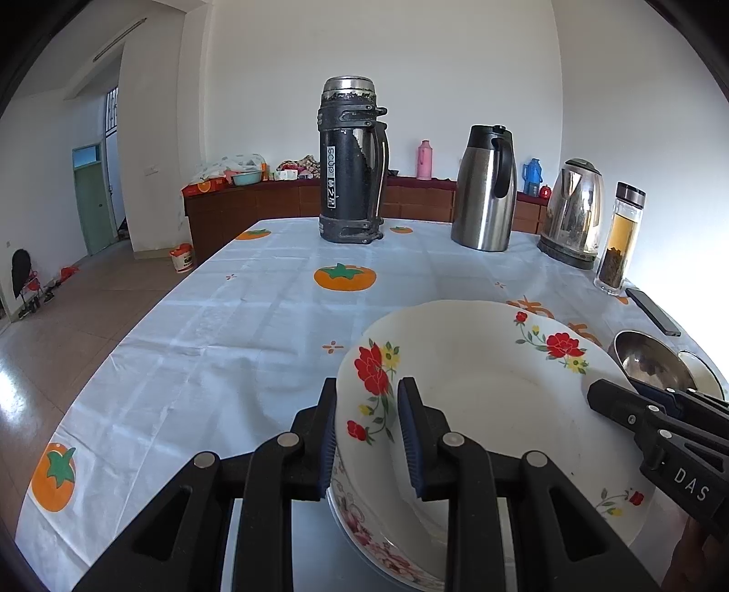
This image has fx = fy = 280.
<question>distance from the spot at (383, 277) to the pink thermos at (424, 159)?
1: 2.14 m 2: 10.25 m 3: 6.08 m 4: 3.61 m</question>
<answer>1: 2.14 m</answer>
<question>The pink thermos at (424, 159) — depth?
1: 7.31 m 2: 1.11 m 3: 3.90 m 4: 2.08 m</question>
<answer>4: 2.08 m</answer>
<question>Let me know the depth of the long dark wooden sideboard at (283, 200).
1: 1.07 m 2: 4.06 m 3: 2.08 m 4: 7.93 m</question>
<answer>3: 2.08 m</answer>
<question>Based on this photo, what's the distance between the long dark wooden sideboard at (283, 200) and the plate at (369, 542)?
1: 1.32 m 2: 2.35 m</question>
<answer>2: 2.35 m</answer>
